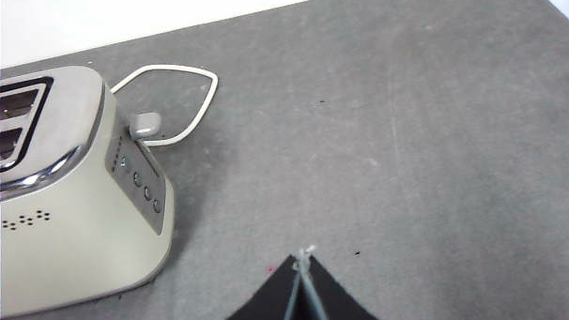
Find the depth of the toaster. 33.1 centimetres
Left or right: where is the toaster relative to the jaws? left
